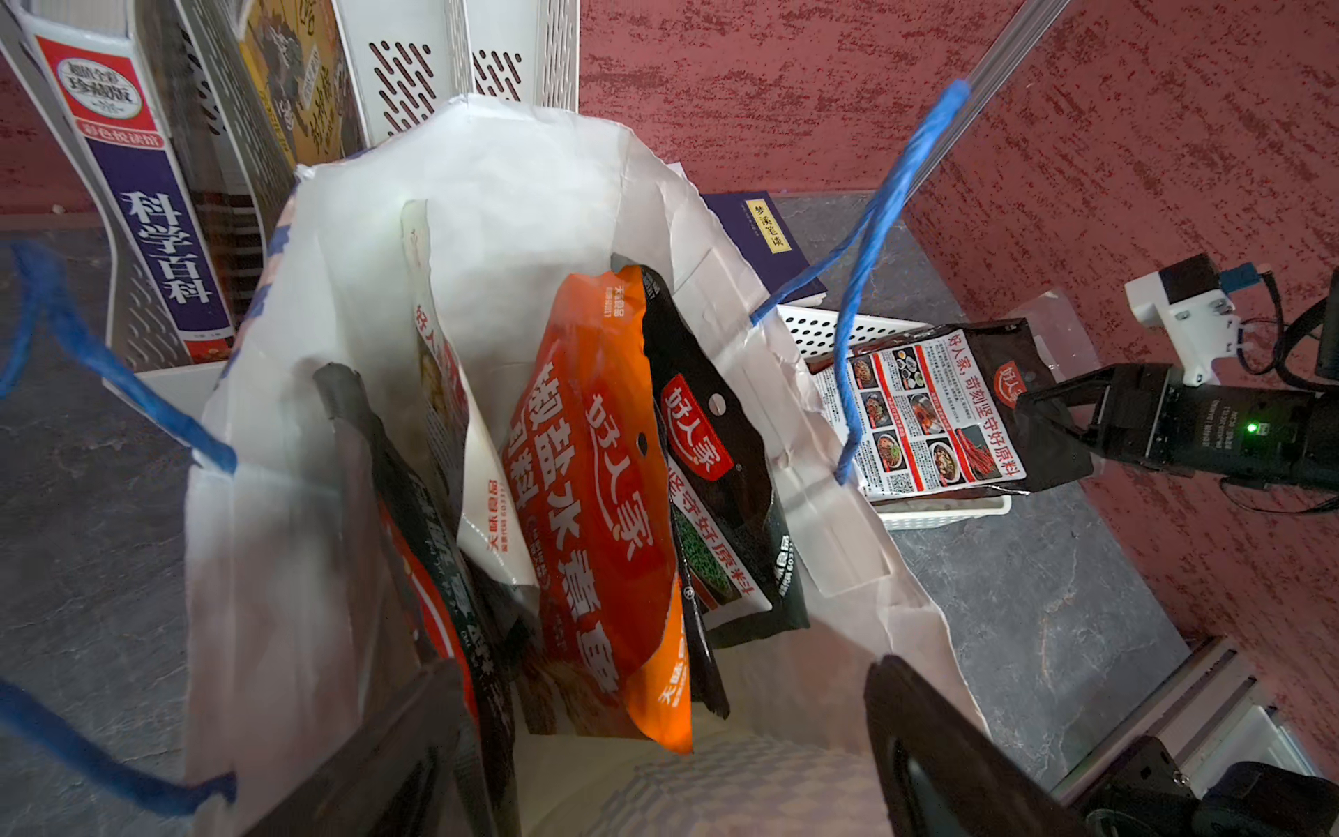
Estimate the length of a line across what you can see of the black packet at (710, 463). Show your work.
Real size ≈ 16.0 cm
Endpoints: (651, 269), (763, 637)
Size in the image = √((763 − 651)² + (637 − 269)²) = 385 px
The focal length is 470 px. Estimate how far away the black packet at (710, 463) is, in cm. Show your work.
Distance = focal length × real size / size in the image = 470 × 16.0 / 385 = 19.5 cm
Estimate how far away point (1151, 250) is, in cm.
56.5
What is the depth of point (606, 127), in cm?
22.0
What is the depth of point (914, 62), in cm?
62.6
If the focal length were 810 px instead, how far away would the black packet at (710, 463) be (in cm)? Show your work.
Distance = focal length × real size / size in the image = 810 × 16.0 / 385 = 33.7 cm
